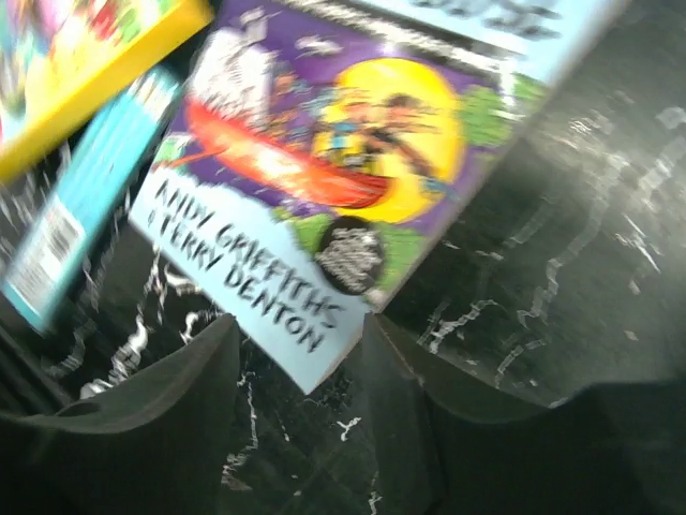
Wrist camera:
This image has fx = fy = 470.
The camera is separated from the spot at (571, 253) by 182 millimeters.
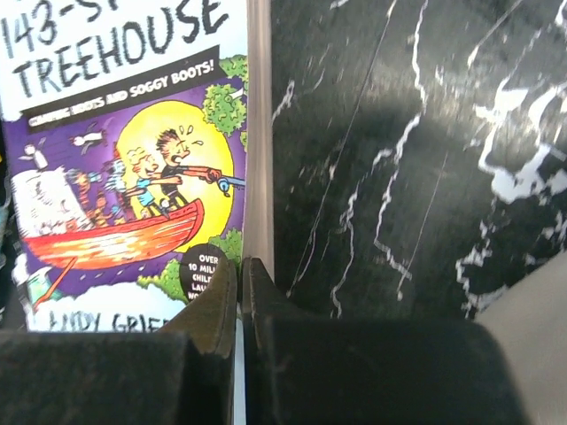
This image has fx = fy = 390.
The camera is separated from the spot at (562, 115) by 139 millimeters.
